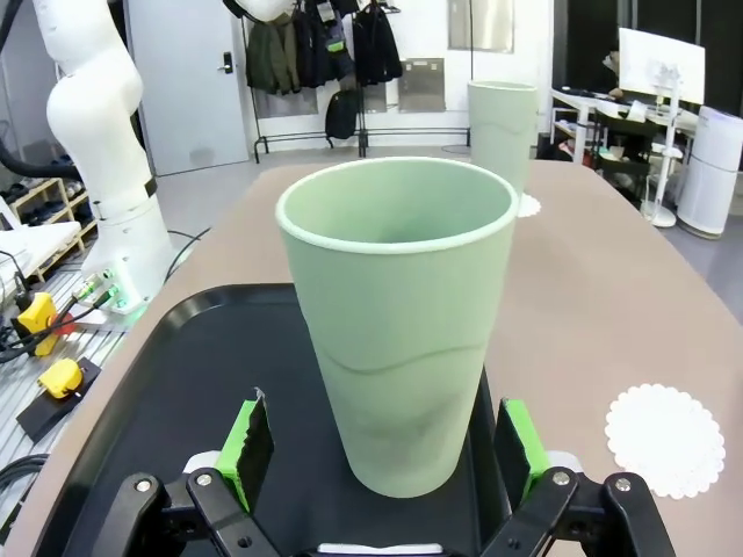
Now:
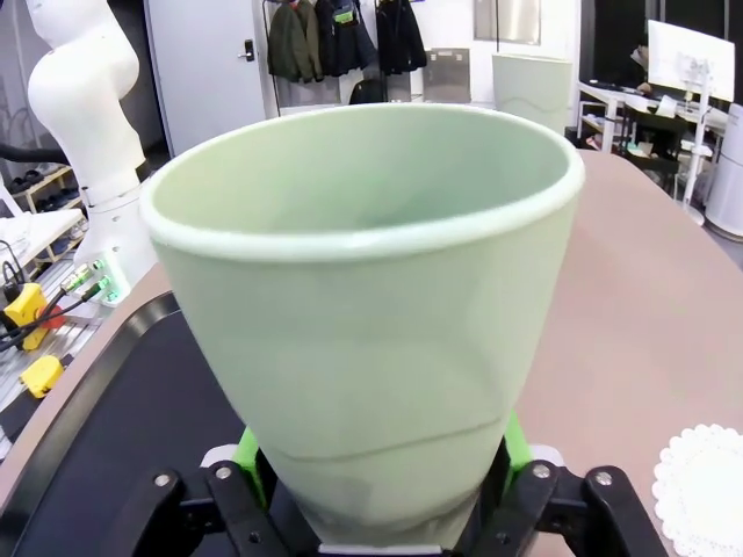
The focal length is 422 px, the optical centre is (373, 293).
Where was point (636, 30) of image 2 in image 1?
[608, 37]
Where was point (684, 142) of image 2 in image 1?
[655, 144]
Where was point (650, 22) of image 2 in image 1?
[621, 30]
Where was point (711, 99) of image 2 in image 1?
[681, 102]
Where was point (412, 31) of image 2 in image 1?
[388, 43]
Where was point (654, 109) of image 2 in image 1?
[625, 114]
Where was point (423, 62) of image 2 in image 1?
[398, 72]
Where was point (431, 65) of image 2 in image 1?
[406, 75]
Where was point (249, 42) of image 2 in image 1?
[227, 54]
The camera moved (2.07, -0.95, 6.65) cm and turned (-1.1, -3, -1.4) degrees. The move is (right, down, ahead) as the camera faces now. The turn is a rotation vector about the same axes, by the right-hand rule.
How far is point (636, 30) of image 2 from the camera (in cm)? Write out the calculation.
Same point in image 1: (608, 37)
Lens distortion: too large to triangulate
Estimated depth ≈ 292.5 cm
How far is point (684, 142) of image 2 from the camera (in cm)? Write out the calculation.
Same point in image 1: (655, 144)
Lens distortion: too large to triangulate
Estimated depth ≈ 202.3 cm
